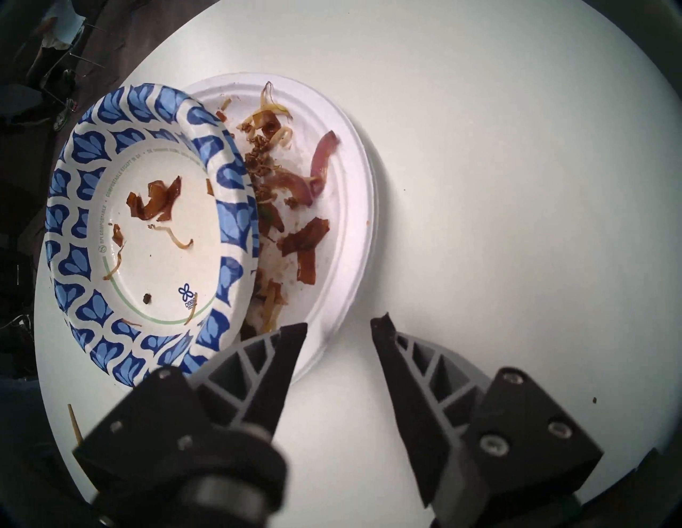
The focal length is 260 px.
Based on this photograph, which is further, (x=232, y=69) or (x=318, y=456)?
(x=232, y=69)

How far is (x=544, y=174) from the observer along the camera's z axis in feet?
0.52

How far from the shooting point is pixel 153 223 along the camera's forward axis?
171 millimetres

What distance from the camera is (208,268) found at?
167 mm

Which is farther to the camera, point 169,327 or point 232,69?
point 232,69

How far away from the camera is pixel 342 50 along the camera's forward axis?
0.21m

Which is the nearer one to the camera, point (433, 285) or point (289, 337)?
point (289, 337)

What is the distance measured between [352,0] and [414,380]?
33.2cm

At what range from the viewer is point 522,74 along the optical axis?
0.17 meters

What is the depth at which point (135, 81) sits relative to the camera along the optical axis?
0.832 ft

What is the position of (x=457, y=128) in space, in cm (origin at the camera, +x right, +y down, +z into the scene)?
(8.5, -9.3, 17.5)

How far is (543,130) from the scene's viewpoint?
164mm

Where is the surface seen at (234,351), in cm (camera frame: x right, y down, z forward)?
(-3.8, 3.4, 9.2)

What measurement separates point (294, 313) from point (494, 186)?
15.4 centimetres

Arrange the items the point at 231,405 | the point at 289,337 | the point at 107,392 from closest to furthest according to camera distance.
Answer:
1. the point at 231,405
2. the point at 289,337
3. the point at 107,392

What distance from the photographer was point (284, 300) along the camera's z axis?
0.17 meters

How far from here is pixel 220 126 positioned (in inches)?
4.66

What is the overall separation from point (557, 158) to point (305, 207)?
0.18m

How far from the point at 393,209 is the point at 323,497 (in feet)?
0.63

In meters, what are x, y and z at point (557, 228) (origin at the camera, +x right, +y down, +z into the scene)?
(0.143, -0.019, 0.150)

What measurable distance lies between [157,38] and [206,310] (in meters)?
2.45

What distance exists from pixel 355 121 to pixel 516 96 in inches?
5.00

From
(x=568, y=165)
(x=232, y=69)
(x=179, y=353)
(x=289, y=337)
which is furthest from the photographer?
(x=232, y=69)
